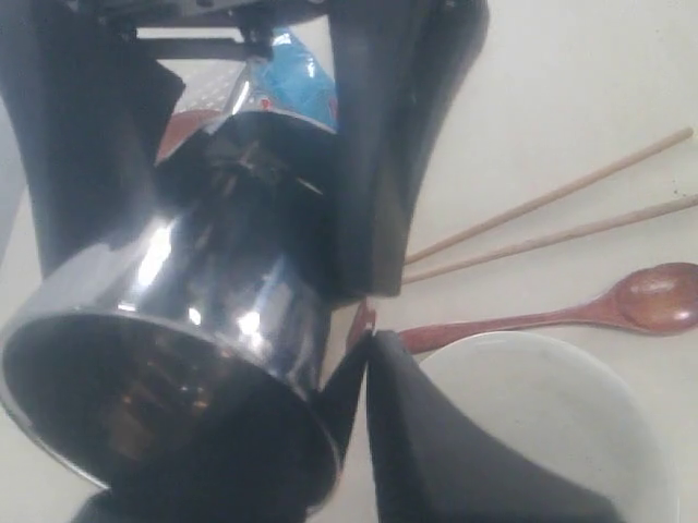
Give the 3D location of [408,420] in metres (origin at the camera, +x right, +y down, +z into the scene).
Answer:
(0.009, 0.027, 0.079)

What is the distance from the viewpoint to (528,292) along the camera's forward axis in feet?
1.056

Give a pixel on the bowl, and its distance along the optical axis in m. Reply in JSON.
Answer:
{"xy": [545, 414], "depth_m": 0.279}

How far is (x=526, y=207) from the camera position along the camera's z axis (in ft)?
1.134

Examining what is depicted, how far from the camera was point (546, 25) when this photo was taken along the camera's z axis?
404 mm

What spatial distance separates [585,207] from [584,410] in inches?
4.94

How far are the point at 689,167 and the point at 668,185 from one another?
17mm

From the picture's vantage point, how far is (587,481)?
26.0cm

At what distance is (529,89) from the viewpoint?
0.385 m

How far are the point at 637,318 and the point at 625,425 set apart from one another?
6.5 centimetres

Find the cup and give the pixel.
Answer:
[219, 328]

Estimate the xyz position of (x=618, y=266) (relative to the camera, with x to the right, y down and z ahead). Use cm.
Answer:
(15.5, 1.7, 30.8)

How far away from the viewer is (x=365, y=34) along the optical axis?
8.6 cm

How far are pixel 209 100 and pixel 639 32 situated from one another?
31.3 cm

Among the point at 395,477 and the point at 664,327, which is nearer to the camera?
the point at 395,477

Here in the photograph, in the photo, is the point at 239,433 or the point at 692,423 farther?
the point at 692,423

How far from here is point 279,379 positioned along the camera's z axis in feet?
0.298

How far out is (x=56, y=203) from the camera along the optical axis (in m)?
0.109

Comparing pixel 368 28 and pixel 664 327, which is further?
pixel 664 327
